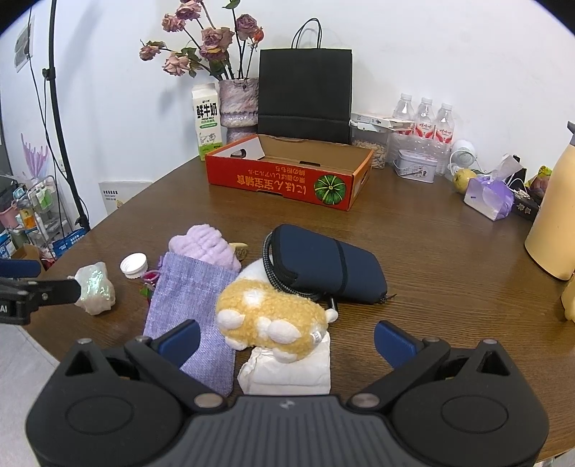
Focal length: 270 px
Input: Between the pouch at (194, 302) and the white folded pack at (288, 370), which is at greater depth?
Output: The pouch is further away.
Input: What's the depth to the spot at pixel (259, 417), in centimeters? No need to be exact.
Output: That's 5 centimeters.
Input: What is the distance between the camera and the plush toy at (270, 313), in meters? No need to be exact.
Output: Its depth is about 0.21 meters.
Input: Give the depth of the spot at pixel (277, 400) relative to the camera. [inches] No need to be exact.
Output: Depth: 2 inches.
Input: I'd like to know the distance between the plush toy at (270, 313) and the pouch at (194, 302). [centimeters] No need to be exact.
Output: Around 9 centimeters, point to point.
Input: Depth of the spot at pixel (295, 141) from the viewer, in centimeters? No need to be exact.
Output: I'd say 66 centimeters.
